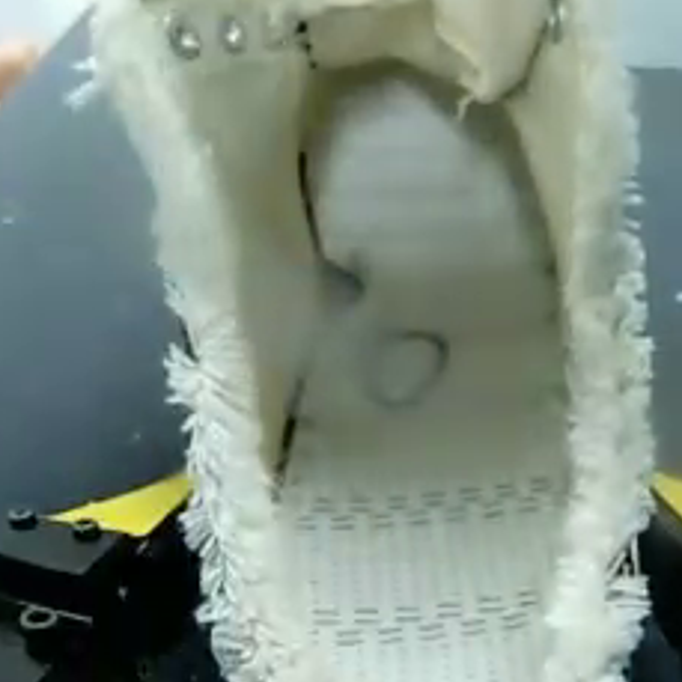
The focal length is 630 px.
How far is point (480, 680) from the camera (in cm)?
8.8
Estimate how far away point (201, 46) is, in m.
0.119
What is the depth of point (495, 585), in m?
0.103
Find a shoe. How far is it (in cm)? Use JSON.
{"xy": [400, 421], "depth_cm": 13.4}
